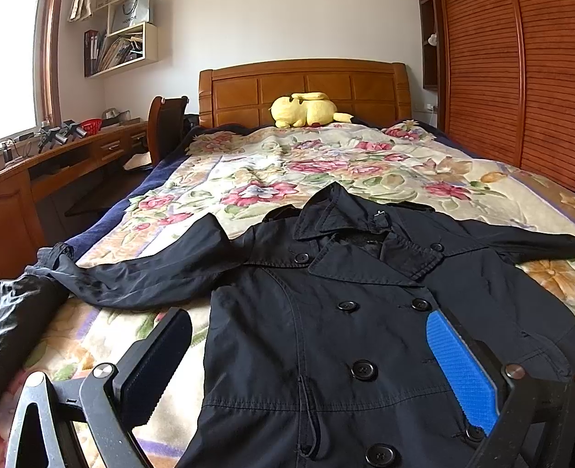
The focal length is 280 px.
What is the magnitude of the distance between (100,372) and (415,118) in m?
2.086

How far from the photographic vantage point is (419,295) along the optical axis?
329 mm

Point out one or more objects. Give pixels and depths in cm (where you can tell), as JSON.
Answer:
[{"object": "floral blanket", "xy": [315, 166], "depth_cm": 97.1}, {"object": "wooden desk", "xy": [17, 180]}, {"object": "chair", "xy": [168, 121], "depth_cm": 123.5}, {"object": "yellow plush toy", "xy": [306, 109], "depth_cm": 147.9}, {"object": "black double-breasted coat", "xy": [296, 388], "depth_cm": 22.2}]

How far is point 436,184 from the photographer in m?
0.721

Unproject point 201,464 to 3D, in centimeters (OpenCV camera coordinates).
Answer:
(-6.7, 16.9, 15.1)

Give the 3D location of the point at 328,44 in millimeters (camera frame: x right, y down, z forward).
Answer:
(253, -1262, 1568)

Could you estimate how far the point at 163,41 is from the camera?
154.8 centimetres

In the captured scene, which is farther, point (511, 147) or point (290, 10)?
point (290, 10)

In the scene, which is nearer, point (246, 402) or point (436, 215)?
point (246, 402)

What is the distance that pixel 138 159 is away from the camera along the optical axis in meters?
1.438

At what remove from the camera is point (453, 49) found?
1.124 m

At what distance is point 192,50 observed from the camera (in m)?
1.598

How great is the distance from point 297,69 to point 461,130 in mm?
1074

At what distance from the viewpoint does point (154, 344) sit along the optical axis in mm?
85

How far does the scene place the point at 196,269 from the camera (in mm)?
376

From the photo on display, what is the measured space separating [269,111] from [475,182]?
1359mm

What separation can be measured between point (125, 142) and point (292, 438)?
1.827 m

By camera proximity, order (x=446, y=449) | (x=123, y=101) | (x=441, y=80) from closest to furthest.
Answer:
(x=446, y=449) → (x=441, y=80) → (x=123, y=101)
